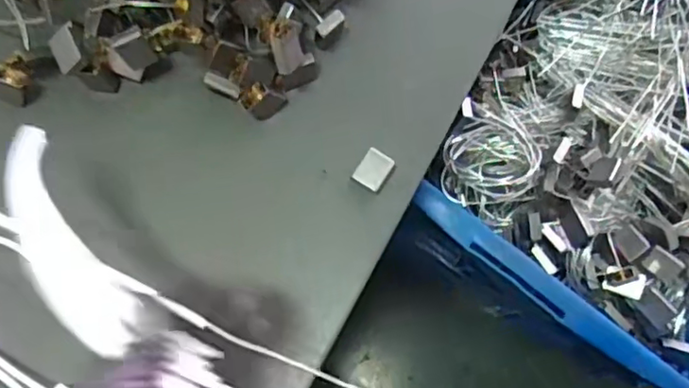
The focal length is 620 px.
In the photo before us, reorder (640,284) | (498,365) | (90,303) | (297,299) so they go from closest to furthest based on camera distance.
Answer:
(90,303)
(297,299)
(640,284)
(498,365)

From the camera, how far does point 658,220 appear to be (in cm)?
62.3

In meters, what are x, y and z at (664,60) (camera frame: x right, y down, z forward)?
(0.343, -0.143, 0.641)

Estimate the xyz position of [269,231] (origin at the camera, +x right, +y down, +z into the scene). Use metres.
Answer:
(-0.062, 0.031, 0.520)

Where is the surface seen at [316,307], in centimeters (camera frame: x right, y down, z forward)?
(-2.3, 9.2, 50.9)

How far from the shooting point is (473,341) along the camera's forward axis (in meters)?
1.151

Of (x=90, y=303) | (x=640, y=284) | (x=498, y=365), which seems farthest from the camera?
(x=498, y=365)

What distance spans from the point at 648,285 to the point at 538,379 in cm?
57.1

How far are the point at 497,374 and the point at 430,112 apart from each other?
2.479ft

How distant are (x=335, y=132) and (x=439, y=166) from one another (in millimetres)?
151

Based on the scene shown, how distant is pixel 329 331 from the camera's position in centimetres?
50.5

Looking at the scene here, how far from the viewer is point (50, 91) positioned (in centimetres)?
55.7

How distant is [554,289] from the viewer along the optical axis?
1.929 feet

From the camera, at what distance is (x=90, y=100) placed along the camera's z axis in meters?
0.554

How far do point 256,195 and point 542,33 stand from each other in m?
0.397

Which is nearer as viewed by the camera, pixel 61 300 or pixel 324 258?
pixel 61 300

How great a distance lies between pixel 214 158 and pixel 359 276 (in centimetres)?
16.1

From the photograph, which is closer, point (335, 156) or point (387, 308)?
point (335, 156)

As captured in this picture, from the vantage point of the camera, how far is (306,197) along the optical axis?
523mm

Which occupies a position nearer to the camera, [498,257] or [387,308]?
[498,257]

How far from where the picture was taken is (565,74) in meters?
0.661

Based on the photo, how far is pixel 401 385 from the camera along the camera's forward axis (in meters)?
1.198

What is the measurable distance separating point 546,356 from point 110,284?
0.899 m
